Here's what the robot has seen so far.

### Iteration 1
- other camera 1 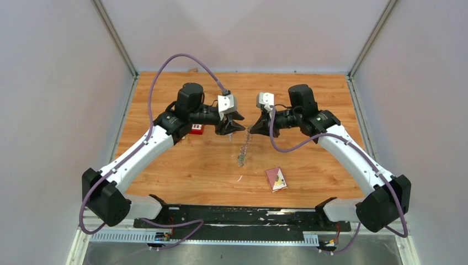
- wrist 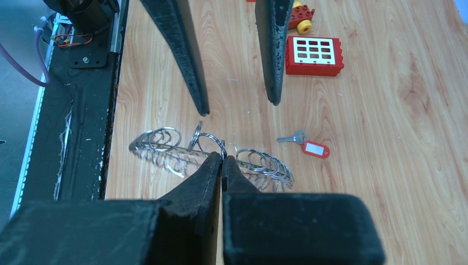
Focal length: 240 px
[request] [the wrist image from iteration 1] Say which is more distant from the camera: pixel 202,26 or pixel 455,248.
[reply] pixel 202,26

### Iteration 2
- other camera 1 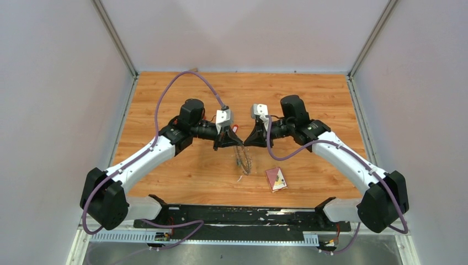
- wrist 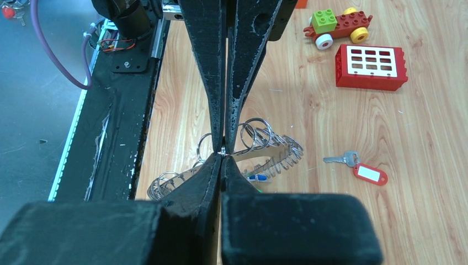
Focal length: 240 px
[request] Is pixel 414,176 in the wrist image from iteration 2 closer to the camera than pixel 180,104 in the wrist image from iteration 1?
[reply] yes

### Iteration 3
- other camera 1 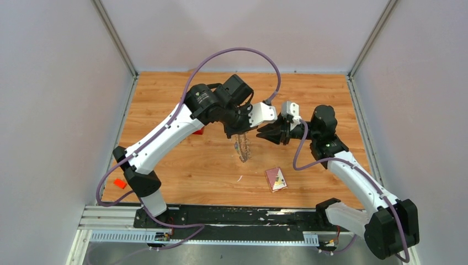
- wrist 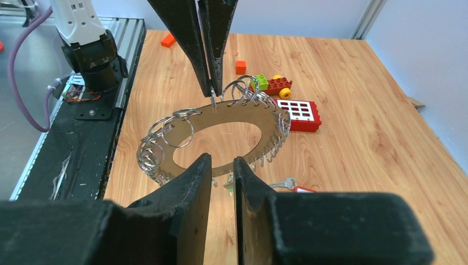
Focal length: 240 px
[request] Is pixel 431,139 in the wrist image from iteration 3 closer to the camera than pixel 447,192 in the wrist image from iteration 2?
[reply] no
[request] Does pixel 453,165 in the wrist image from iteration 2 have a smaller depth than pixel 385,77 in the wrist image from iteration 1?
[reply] yes
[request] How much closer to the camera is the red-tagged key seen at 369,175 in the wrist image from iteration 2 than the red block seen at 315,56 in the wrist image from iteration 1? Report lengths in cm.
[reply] 8.4 cm
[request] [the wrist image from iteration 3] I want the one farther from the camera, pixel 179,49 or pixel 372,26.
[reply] pixel 372,26
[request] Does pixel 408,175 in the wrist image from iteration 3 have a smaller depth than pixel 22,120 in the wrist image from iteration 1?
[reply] no
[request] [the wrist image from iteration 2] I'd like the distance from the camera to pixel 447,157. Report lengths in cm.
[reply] 34.5 cm
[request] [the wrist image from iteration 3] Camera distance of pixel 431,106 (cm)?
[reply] 58.3 cm
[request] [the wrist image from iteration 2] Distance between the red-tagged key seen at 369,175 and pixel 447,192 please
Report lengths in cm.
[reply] 10.5 cm
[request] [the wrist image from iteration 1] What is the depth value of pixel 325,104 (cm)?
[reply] 43.0 cm
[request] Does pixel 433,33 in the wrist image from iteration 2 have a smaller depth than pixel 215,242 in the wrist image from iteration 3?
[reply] no
